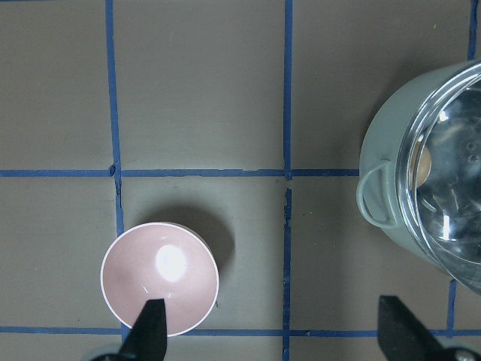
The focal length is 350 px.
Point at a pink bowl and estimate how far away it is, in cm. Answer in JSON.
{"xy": [164, 261], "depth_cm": 49.8}
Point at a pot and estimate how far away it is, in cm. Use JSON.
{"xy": [408, 202], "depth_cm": 35.4}
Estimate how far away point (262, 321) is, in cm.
51.3
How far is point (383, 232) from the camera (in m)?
0.494
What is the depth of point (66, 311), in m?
0.518
